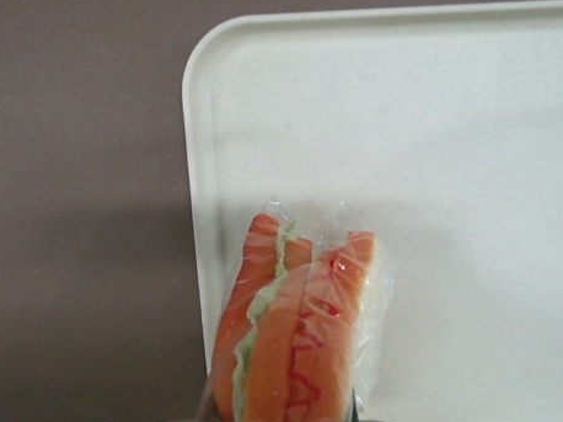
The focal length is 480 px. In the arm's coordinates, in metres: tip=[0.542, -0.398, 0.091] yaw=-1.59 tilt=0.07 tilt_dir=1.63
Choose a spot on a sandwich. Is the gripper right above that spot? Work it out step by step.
Sandwich: at (294, 345)
Spot straight below the gripper: (287, 399)
Offset right in the image ≈ 0.006 m
Offset up in the image ≈ 0.029 m
Image right, in the arm's axes = (cos(yaw), sin(yaw)) = (cos(-1.59), sin(-1.59)) = (-0.019, -1.000)
Image up, in the arm's axes = (-sin(yaw), cos(yaw)) = (1.000, -0.019)
Move = offset right * image right + offset up * image up = 0.006 * (-0.019, -1.000) + 0.029 * (1.000, -0.019) = (0.029, -0.007) m
Goal = tip + move = (0.542, -0.398) + (0.029, -0.007) = (0.571, -0.405) m
Length of the move = sqrt(0.029^2 + (-0.007)^2) = 0.030 m
Lined up (within 0.02 m)? 0.030 >= 0.02, so no
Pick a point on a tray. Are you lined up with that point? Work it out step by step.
Tray: at (515, 191)
Spot straight below the gripper: (287, 399)
Offset right in the image ≈ 0.102 m
Offset up in the image ≈ 0.065 m
Image right, in the arm's axes = (cos(yaw), sin(yaw)) = (cos(-1.59), sin(-1.59)) = (-0.019, -1.000)
Image up, in the arm's axes = (-sin(yaw), cos(yaw)) = (1.000, -0.019)
Move = offset right * image right + offset up * image up = 0.102 * (-0.019, -1.000) + 0.065 * (1.000, -0.019) = (0.063, -0.103) m
Goal = tip + move = (0.542, -0.398) + (0.063, -0.103) = (0.605, -0.501) m
Length of the move = sqrt(0.063^2 + (-0.103)^2) = 0.121 m
Lined up (within 0.02 m)? 0.121 >= 0.02, so no
